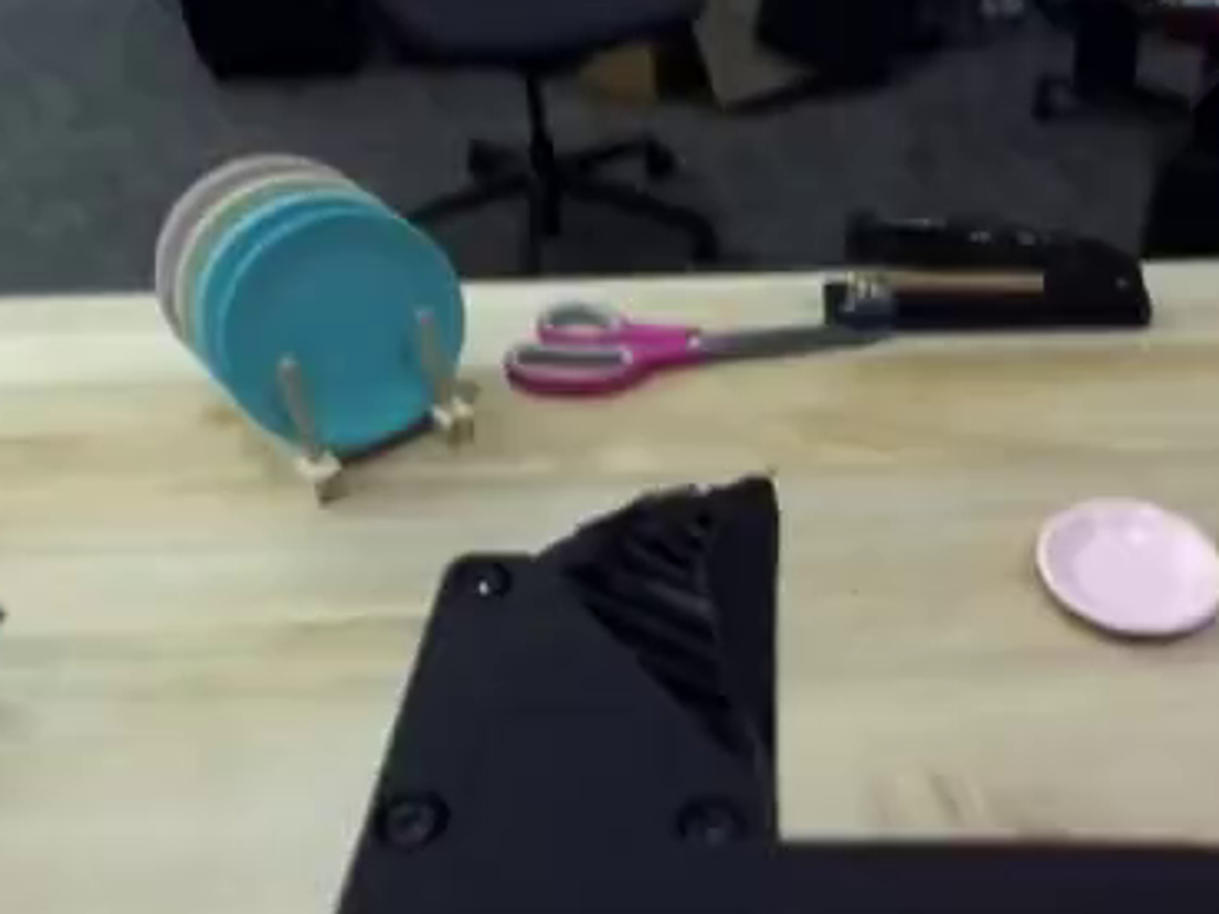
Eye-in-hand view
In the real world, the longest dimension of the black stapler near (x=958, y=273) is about 16.2 centimeters.
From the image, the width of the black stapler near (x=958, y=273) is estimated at 5.8 centimeters.
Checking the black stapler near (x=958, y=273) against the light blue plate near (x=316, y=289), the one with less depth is the light blue plate.
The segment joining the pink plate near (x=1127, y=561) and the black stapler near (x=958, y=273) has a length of 20.5 centimeters.
